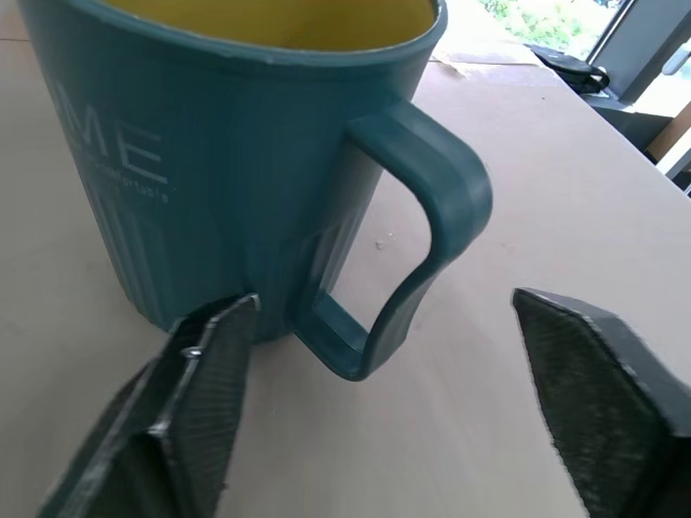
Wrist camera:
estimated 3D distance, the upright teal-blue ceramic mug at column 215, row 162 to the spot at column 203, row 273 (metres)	0.034
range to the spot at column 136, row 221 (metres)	0.090
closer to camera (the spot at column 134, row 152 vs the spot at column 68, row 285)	spot at column 134, row 152
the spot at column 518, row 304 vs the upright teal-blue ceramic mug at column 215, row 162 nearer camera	upright teal-blue ceramic mug at column 215, row 162
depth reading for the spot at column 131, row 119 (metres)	0.070
